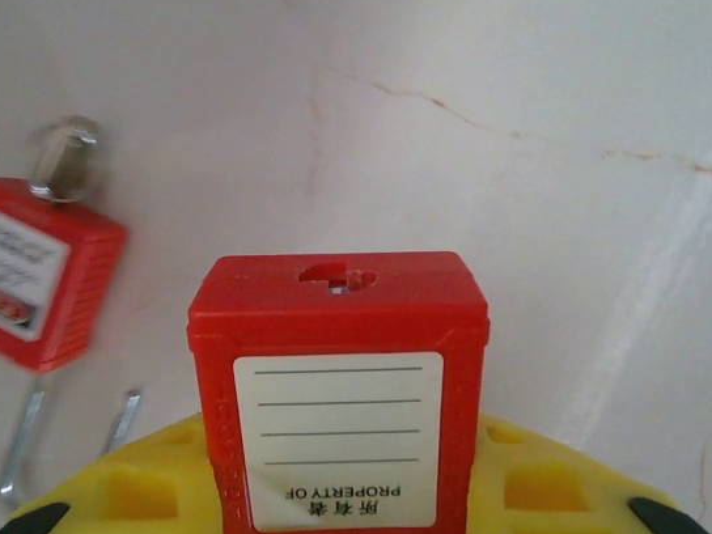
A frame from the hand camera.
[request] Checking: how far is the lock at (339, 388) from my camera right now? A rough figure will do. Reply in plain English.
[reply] It's about 64 millimetres away.
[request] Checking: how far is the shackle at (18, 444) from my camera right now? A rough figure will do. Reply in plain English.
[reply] It's about 166 millimetres away.
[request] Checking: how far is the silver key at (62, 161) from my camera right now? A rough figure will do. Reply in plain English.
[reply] It's about 137 millimetres away.
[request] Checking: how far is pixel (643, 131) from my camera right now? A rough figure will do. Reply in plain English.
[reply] It's about 140 millimetres away.
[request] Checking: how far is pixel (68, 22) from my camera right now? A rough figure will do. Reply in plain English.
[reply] It's about 150 millimetres away.
